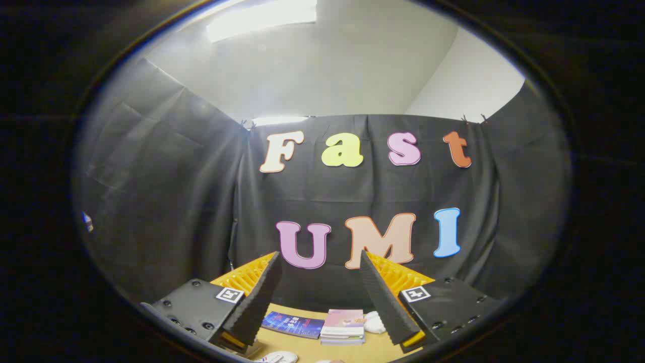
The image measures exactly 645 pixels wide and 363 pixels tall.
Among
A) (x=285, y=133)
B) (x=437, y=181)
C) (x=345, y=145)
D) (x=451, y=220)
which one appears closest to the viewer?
(x=451, y=220)

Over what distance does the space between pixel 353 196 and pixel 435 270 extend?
0.669m

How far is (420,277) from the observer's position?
84 mm

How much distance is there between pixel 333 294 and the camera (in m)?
0.731

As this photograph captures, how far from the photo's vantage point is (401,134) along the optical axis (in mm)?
966

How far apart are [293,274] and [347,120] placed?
4.049 ft

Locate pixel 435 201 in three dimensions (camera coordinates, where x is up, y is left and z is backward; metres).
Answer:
(-0.085, -0.584, -0.744)

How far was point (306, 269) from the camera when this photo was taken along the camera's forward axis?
810 millimetres

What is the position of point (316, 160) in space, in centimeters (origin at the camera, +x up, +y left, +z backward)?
(20.0, 6.4, -101.8)

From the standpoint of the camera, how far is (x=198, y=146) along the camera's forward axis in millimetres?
769

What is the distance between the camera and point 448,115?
930mm

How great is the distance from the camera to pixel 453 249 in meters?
0.623

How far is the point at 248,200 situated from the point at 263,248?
377mm

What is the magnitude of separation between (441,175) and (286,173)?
94.8 centimetres

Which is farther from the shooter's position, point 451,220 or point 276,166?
point 276,166

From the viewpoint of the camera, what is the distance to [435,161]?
825 millimetres

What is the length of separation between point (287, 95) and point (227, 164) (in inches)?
33.44

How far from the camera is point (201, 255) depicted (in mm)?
668

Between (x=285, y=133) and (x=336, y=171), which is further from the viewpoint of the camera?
(x=285, y=133)

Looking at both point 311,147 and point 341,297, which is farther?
point 311,147

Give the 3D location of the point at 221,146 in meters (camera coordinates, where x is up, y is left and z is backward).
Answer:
(0.337, 0.743, -0.969)

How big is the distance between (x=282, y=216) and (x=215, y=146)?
716 mm

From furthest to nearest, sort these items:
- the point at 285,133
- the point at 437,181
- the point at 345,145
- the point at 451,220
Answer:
the point at 285,133 > the point at 345,145 > the point at 437,181 > the point at 451,220
